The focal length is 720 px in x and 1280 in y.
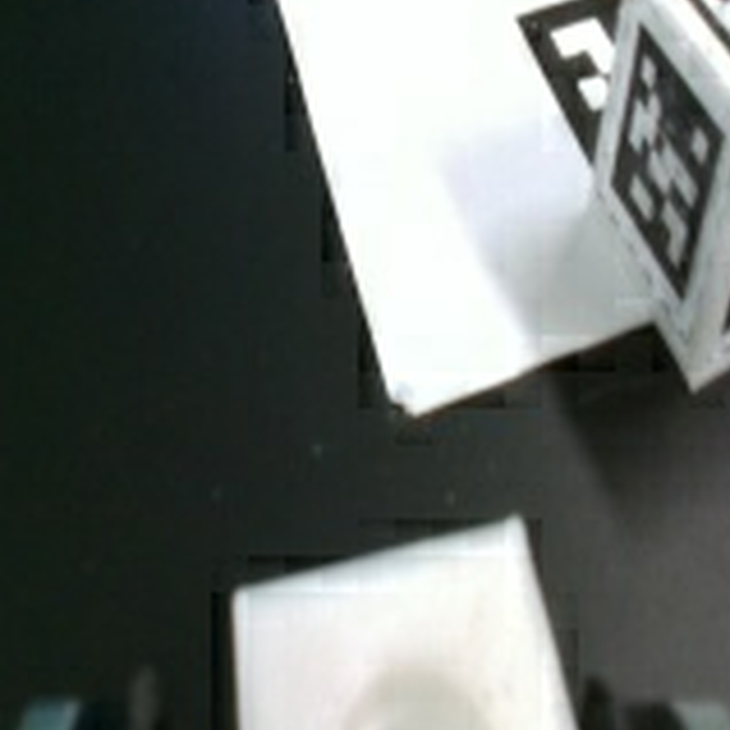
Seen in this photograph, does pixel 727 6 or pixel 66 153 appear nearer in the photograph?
pixel 727 6

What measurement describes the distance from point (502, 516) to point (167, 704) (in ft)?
0.17

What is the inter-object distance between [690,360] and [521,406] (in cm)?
2.9

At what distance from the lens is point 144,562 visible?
4.27 inches

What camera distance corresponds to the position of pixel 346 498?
0.12 meters

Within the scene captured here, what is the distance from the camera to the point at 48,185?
0.14 meters

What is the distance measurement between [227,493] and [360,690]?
0.166ft

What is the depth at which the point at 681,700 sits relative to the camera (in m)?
0.10

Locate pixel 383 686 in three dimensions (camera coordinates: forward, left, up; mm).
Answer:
(69, -2, -17)

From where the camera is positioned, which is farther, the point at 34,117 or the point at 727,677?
the point at 34,117

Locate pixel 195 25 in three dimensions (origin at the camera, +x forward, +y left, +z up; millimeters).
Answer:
(169, 40, 45)

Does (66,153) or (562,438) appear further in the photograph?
(66,153)

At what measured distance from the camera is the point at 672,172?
12.4cm

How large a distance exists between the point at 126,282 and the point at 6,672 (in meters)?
0.05

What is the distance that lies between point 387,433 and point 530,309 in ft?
0.10

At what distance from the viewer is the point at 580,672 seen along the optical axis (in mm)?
104

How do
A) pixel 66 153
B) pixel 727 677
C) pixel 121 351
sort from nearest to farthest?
1. pixel 727 677
2. pixel 121 351
3. pixel 66 153

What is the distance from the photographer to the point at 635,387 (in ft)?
0.41

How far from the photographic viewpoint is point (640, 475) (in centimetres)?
11.8

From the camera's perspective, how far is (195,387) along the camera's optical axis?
0.403 ft

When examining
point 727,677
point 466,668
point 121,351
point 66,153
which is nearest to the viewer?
point 466,668

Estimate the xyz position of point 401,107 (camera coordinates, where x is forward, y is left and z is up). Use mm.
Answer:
(157, -8, 31)

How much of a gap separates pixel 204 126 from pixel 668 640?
10.4 centimetres
